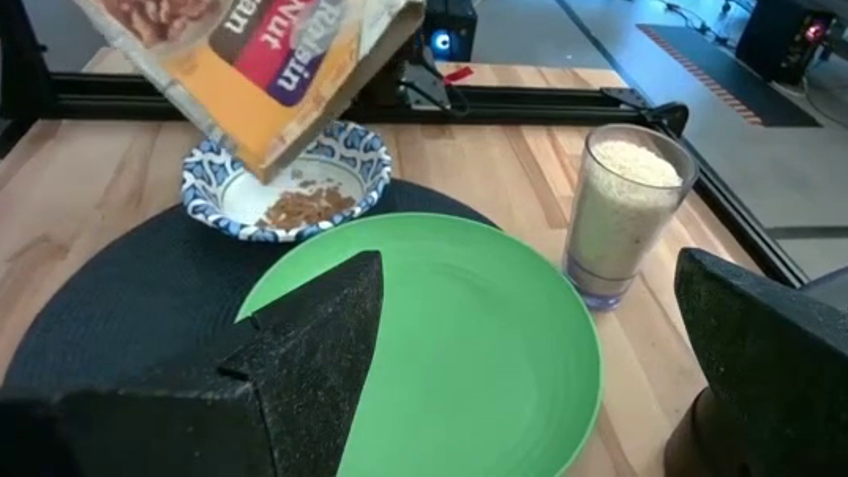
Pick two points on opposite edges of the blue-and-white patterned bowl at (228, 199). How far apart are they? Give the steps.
Physical size ≈ 17.3 cm
Opposite edges: (182, 199), (390, 171)
Apparent size = sqrt((390 - 182)^2 + (199 - 171)^2) = 210 px
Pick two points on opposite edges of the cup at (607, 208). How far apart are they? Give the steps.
Physical size ≈ 7.2 cm
Opposite edges: (576, 190), (657, 239)
Apparent size = sqrt((657 - 576)^2 + (239 - 190)^2) = 95 px
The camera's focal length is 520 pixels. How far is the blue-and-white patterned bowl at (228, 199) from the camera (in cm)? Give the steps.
Distance from the camera = focal length * physical size / apparent size = 520 * 17.3 / 210 = 42.8 cm
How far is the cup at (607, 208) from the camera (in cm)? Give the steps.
Distance from the camera = focal length * physical size / apparent size = 520 * 7.2 / 95 = 39.4 cm
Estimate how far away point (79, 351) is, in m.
0.34
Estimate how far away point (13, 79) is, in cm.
52.0
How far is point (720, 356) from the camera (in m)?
0.09
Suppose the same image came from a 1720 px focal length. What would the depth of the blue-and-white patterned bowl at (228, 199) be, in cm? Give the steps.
Distance from the camera = focal length * physical size / apparent size = 1720 * 17.3 / 210 = 141.7 cm
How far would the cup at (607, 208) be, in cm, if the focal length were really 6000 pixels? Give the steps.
Distance from the camera = focal length * physical size / apparent size = 6000 * 7.2 / 95 = 454.7 cm
